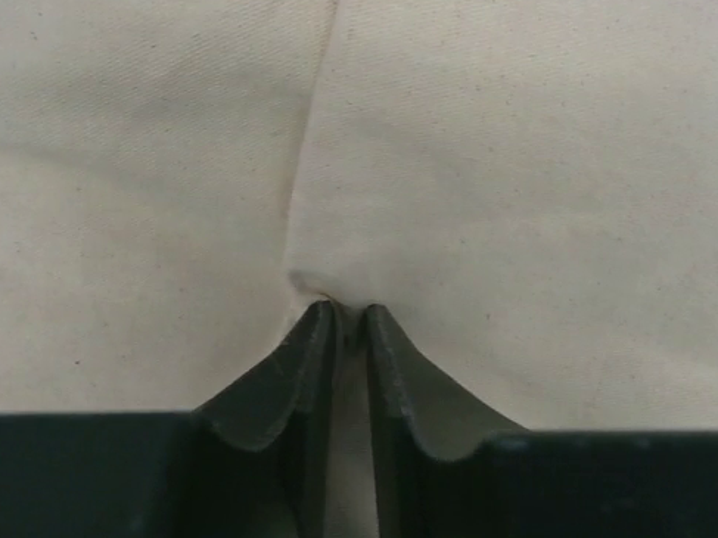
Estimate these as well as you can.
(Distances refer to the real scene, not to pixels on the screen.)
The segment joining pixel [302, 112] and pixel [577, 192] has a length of 6.5 centimetres.
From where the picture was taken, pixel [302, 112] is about 13.2 centimetres away.
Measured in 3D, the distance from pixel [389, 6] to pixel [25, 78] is 8.5 centimetres.
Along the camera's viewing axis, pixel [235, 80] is 12.9 centimetres out.
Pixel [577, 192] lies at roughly 13.0 centimetres from the camera.
